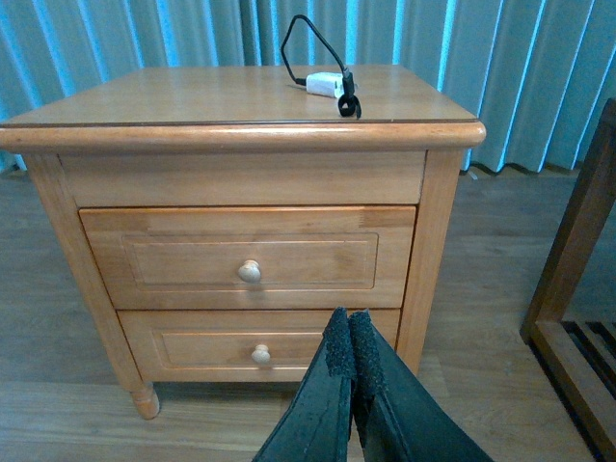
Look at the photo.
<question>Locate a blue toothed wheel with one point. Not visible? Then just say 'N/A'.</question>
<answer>N/A</answer>
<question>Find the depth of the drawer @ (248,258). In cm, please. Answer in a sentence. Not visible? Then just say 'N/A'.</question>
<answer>Seen from the camera, the drawer @ (248,258) lies at a depth of 44 cm.</answer>
